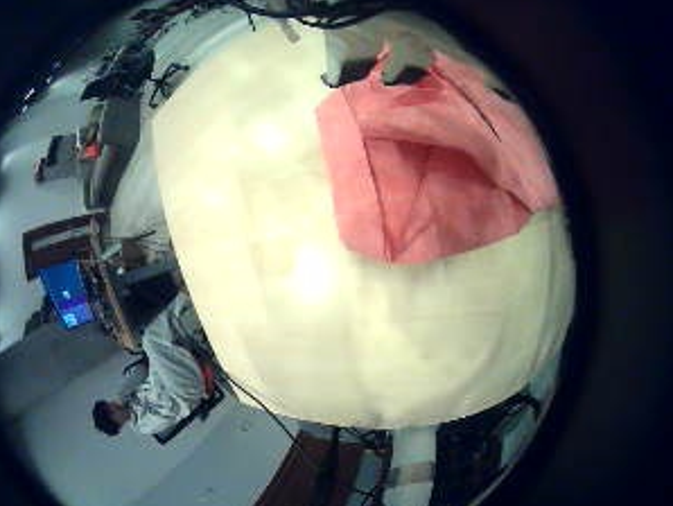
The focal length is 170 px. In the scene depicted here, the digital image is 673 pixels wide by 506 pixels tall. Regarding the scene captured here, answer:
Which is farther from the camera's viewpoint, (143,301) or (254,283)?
(143,301)

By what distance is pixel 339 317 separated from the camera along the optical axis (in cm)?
20.2

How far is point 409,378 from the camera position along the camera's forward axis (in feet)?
0.667

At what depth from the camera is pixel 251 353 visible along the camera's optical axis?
236mm

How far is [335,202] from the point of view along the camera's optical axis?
145 mm

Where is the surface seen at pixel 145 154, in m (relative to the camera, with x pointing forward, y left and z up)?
(1.015, 2.068, 1.387)

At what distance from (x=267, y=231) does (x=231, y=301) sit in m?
0.135

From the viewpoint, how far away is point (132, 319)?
2.245 feet

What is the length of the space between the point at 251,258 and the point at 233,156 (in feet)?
0.472

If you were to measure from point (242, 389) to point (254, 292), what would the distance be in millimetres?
254

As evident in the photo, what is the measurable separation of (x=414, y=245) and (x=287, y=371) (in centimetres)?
26.0

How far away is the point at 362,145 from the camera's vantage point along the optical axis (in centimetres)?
13.1

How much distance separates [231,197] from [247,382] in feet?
1.201

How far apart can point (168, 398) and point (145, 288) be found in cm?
119.5

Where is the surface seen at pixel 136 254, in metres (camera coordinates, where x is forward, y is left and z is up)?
(1.158, 2.485, 0.116)

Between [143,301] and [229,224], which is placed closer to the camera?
[229,224]

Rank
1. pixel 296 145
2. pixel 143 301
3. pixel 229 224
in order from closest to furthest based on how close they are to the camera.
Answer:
1. pixel 296 145
2. pixel 229 224
3. pixel 143 301

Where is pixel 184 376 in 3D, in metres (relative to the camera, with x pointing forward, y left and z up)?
(0.485, 0.756, -0.658)

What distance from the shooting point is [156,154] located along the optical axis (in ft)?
0.646

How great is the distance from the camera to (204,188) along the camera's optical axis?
197 millimetres

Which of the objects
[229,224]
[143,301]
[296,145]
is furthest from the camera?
[143,301]

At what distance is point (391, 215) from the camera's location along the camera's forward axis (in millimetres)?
159

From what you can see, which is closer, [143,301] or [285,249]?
[285,249]
